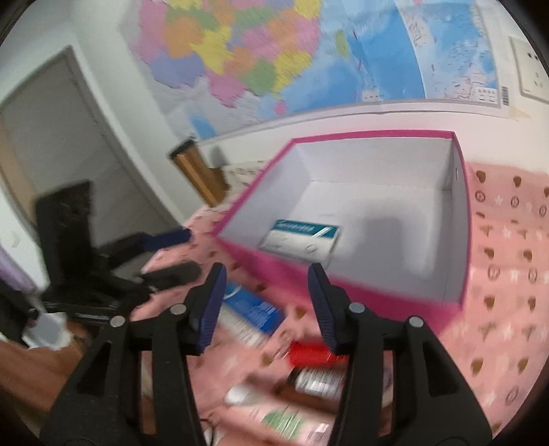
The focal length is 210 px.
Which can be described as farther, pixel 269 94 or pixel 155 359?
pixel 269 94

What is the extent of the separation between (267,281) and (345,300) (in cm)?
21.2

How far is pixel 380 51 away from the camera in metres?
0.196

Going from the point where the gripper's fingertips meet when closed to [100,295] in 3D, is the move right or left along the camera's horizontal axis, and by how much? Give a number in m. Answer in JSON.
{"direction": "left", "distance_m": 0.107}

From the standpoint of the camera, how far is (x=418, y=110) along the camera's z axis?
0.740 ft

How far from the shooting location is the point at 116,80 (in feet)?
2.282

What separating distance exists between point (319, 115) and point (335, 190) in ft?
0.475

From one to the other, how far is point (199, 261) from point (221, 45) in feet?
1.524

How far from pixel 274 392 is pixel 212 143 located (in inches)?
25.21

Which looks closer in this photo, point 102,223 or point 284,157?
point 284,157

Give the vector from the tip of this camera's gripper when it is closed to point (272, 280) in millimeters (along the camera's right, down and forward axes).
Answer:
(6, 44, 125)

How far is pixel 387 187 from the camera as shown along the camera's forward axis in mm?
321

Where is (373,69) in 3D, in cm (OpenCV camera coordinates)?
(15.7, -21.4, 22.4)

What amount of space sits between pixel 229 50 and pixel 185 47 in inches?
6.17

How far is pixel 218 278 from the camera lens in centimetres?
10.1

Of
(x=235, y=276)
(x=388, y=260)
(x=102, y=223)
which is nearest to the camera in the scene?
(x=388, y=260)

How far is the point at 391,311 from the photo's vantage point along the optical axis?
0.133 metres

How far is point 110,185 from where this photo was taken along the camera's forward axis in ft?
3.677

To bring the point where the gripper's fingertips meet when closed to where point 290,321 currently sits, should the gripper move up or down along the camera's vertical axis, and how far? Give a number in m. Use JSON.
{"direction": "down", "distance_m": 0.099}

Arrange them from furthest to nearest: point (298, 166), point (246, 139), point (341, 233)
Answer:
point (246, 139) > point (298, 166) > point (341, 233)

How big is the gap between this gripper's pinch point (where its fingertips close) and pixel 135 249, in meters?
0.154

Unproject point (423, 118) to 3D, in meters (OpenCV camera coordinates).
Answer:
(0.238, -0.147, 0.228)

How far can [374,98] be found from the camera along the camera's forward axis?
26.0 cm

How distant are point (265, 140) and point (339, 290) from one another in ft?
1.463

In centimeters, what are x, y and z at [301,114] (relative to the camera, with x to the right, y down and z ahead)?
(6.8, -19.3, 36.9)

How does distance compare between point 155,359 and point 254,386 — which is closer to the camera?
point 155,359

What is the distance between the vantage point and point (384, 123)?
0.282 metres
